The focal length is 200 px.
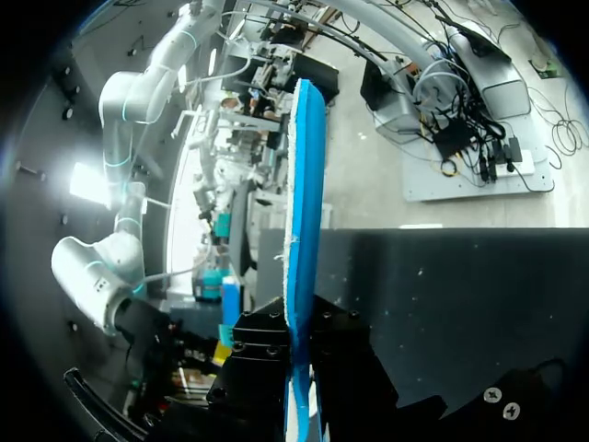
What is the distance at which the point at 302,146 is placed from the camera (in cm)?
6.7

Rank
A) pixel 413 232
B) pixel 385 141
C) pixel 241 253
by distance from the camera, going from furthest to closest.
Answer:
pixel 241 253, pixel 385 141, pixel 413 232

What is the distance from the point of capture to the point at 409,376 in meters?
0.138

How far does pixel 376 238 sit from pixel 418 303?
97mm

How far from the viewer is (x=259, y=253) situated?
76.0 centimetres

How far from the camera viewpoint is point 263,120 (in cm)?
191.3

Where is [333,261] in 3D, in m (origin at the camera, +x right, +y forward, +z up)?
(0.054, 0.306, -0.055)

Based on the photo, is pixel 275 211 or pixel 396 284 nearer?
pixel 396 284

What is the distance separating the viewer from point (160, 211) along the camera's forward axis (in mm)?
4118

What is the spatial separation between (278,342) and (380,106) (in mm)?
1001

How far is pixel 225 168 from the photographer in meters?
4.638

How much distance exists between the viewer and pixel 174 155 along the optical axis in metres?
4.304

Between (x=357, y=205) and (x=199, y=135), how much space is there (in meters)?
1.273

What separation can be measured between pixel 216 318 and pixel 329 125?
7.411 feet

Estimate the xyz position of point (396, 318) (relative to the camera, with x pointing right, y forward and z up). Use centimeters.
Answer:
(10.7, 18.1, -10.2)

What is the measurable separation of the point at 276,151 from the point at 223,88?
107.9 cm

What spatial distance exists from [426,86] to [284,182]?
231.4 centimetres

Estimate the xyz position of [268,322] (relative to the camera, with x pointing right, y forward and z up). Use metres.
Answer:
(-0.015, 0.082, -0.044)

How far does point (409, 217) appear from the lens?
0.928 metres

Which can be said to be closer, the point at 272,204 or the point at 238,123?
the point at 272,204

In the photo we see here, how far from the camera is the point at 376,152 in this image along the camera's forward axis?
119.5 centimetres

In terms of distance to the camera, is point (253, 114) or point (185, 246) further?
point (185, 246)

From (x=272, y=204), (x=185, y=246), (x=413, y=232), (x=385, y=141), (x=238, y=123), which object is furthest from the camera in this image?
(x=185, y=246)
